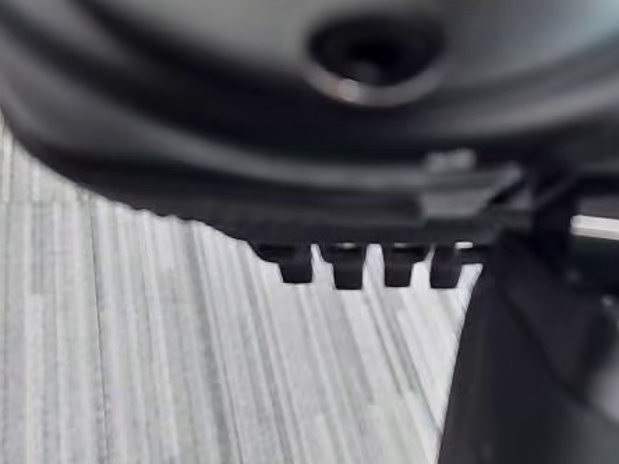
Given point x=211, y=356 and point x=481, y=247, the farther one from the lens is point x=211, y=356.
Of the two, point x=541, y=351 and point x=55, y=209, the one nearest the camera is point x=541, y=351.
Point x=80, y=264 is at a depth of 56 centimeters.
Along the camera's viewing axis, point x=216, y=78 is 5 centimeters out.
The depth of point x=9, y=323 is 51 centimeters.
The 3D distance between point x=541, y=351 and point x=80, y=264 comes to 61 centimeters.
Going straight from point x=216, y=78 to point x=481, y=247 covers 4 centimeters.
